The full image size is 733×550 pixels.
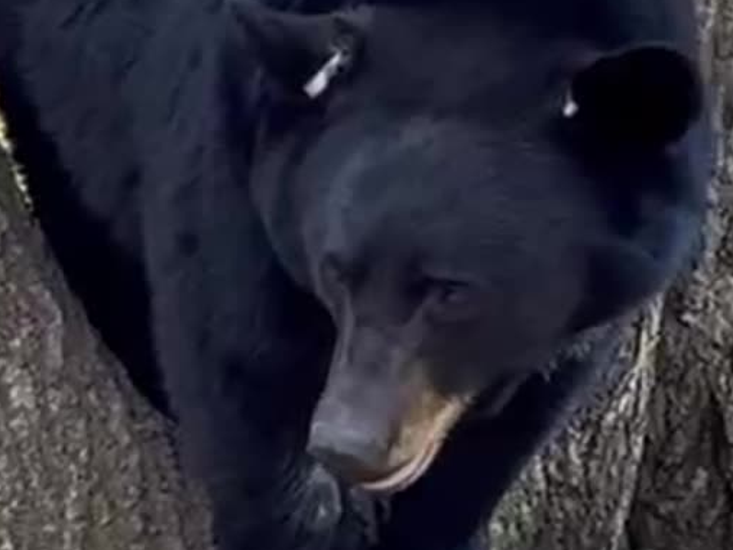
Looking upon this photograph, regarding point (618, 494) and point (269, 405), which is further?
point (618, 494)

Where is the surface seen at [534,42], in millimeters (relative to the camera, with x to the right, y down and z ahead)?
(198, -274, 3033)

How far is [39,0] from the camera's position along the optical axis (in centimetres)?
402

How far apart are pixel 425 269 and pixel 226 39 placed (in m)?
0.57

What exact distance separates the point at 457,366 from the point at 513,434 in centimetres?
46

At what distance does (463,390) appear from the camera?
3015mm

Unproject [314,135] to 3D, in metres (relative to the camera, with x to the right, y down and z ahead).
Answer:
(-0.06, -0.17, 3.05)

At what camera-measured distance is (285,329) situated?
322 cm

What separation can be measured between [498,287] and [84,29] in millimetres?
1147

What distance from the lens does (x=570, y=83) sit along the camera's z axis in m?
2.97

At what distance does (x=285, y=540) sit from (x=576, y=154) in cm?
68

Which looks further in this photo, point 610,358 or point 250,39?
point 610,358

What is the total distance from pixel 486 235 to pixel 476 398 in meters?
0.26

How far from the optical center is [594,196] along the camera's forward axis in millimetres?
3020

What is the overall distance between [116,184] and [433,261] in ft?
3.33

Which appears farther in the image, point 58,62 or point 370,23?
point 58,62

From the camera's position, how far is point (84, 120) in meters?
3.87

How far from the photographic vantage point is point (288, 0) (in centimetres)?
327

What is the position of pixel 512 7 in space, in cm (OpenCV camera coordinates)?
(17, -32, 306)

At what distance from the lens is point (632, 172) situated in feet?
10.0

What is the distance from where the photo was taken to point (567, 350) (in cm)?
323
